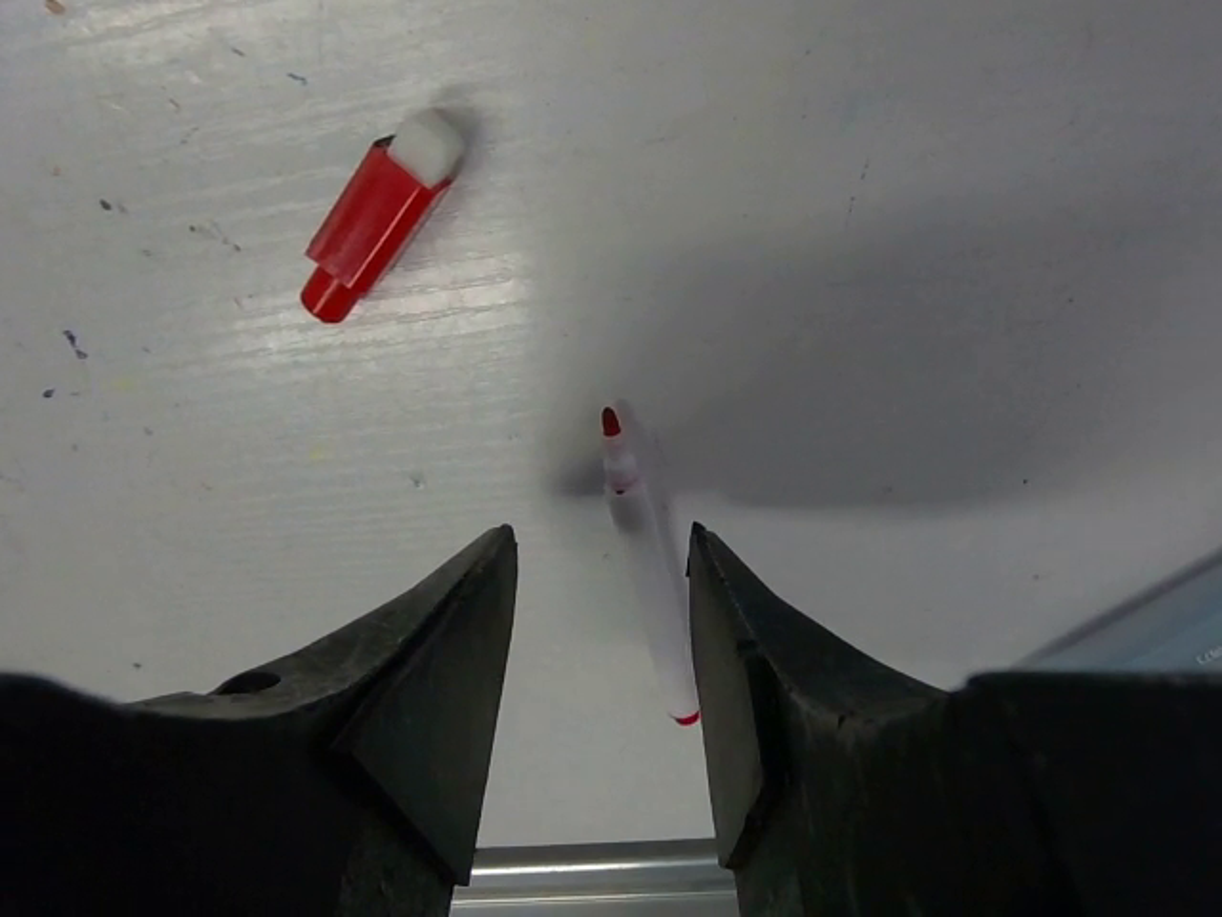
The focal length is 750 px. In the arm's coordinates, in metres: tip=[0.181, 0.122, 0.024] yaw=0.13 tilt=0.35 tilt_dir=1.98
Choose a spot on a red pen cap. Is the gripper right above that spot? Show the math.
Red pen cap: at (401, 180)
Going straight down, the gripper lands at: (609, 504)
Error right in the image ~ -0.030 m
Error up in the image ~ 0.070 m
Image right, in the arm's axes = (cos(yaw), sin(yaw)) = (cos(0.13), sin(0.13)) = (0.992, 0.130)
Image up, in the arm's axes = (-sin(yaw), cos(yaw)) = (-0.130, 0.992)
Move = error right * image right + error up * image up = -0.030 * (0.992, 0.130) + 0.070 * (-0.130, 0.992) = (-0.039, 0.066) m
New position = tip + move = (0.181, 0.122) + (-0.039, 0.066) = (0.142, 0.188) m
Distance to move = sqrt((-0.039)**2 + 0.066**2) = 0.077 m
Lined up (within 0.02 m)? 0.077 >= 0.02, so no
